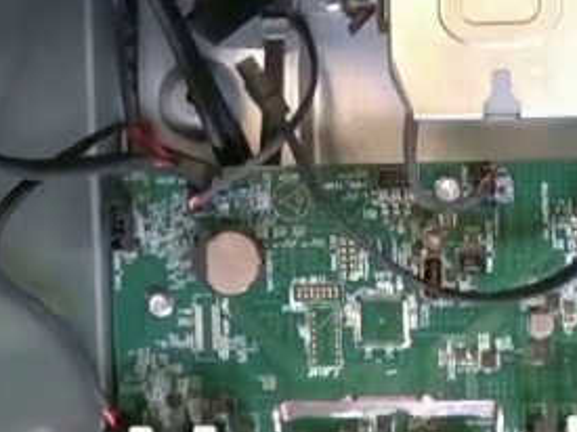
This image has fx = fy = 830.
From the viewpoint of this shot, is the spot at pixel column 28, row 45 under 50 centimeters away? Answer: yes
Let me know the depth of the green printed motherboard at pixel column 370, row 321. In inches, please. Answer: 11 inches
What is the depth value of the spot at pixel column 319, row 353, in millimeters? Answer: 270 millimeters
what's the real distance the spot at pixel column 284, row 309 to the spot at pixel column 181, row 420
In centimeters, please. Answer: 5 centimeters
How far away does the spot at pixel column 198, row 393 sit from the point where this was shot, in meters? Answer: 0.28 meters
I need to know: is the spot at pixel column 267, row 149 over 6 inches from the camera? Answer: yes
